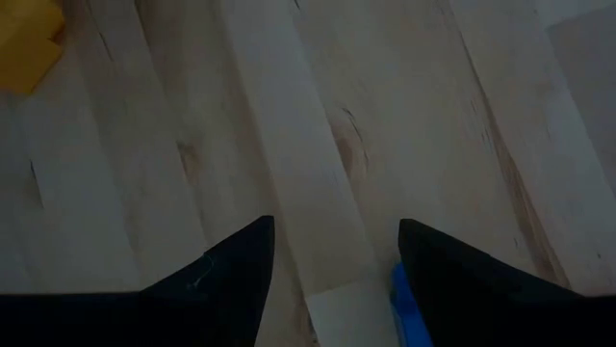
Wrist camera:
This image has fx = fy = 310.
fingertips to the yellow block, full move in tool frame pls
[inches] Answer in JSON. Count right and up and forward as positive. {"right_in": -6.8, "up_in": 3.1, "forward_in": 4.0}
